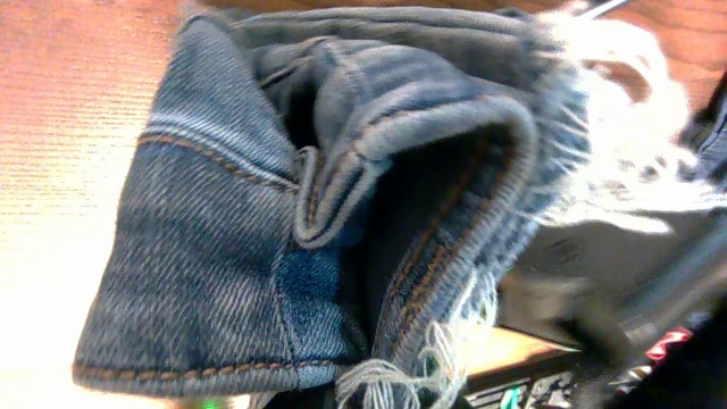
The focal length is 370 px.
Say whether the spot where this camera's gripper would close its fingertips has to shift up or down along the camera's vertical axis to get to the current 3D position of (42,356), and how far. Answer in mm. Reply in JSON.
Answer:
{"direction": "down", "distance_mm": 75}

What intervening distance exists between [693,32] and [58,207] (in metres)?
0.565

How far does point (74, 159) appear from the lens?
22.1 centimetres

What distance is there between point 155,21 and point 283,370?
0.711 ft

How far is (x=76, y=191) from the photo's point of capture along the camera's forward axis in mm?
229

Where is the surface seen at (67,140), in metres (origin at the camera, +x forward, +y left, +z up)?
(0.216, 0.177, 0.038)

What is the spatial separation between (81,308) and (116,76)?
6.49 inches

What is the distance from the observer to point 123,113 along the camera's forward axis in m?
0.221

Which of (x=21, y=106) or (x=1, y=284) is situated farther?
(x=1, y=284)

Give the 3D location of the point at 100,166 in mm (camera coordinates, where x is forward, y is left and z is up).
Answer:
(228, 165, 24)

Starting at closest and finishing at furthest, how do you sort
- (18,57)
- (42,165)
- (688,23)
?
(18,57) < (42,165) < (688,23)

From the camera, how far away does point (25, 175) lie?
0.216 metres

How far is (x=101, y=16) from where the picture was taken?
7.86 inches

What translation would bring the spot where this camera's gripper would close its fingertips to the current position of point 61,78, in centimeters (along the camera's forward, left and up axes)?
(10.9, 16.9, 10.4)

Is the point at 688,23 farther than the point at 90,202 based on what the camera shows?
Yes

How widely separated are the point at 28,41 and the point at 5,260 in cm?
13.6

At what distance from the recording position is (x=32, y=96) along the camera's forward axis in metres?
0.203

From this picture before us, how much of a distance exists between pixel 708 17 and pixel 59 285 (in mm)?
610

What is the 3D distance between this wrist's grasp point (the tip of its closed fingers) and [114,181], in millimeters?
217

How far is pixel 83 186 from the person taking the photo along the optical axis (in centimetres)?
22.9

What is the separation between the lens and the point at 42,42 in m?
0.195

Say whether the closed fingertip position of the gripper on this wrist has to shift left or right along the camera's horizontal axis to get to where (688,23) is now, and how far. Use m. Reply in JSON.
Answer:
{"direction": "right", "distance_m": 0.318}

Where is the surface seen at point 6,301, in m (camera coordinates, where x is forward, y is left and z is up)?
(0.240, 0.236, -0.064)

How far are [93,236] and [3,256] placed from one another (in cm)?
4.9

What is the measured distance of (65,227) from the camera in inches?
9.23

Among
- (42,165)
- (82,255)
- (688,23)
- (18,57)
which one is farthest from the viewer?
(688,23)
